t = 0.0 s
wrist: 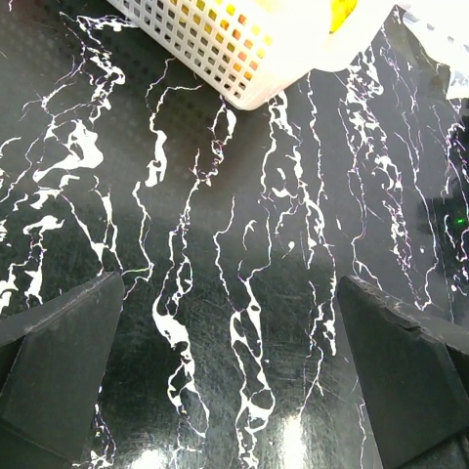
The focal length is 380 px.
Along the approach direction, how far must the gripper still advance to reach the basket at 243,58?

20.5 cm

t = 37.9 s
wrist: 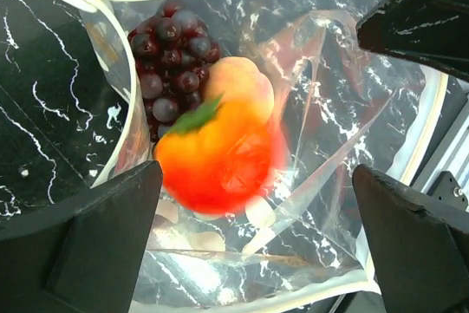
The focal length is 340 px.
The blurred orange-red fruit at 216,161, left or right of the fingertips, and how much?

left 2.6 cm

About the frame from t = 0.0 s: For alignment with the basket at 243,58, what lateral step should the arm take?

right 0.7 cm

